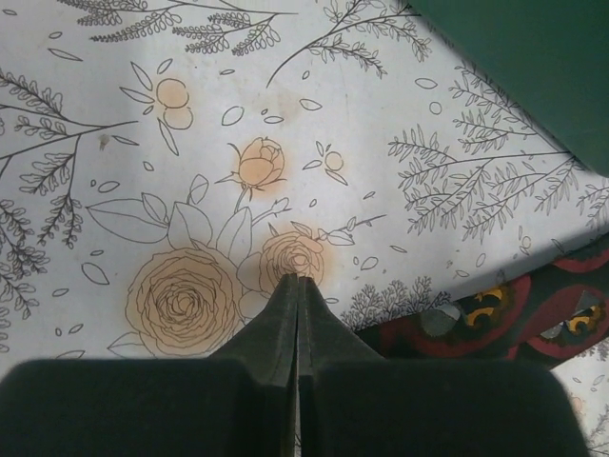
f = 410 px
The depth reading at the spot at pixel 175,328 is 0.141 m.
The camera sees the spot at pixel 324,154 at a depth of 0.160 m.
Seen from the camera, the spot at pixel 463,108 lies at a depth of 0.184 m.
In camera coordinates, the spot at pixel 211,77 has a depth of 0.143 m.
